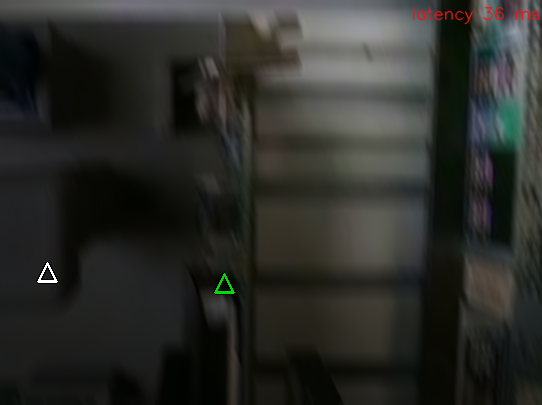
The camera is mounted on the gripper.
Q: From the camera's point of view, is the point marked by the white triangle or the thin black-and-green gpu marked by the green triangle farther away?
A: The thin black-and-green gpu marked by the green triangle.
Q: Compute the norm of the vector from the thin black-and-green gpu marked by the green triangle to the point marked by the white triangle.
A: 8.3 centimeters.
